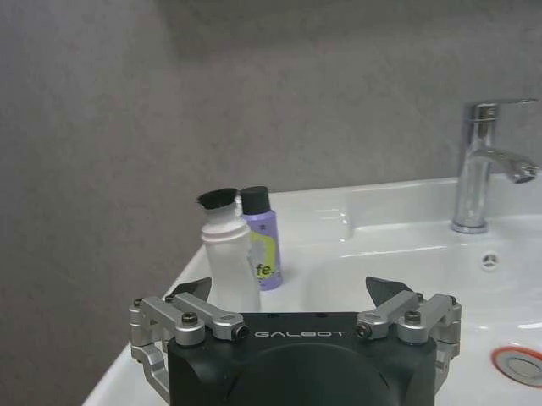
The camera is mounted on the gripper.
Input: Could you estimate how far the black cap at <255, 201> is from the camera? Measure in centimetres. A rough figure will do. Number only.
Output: 37
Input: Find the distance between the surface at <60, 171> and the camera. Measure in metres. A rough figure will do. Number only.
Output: 0.58
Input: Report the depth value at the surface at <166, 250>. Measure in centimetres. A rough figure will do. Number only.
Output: 61
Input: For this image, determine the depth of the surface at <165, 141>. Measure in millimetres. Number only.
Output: 555
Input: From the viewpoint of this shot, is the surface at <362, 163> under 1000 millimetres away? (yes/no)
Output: yes
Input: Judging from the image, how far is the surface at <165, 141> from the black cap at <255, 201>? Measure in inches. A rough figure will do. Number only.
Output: 11
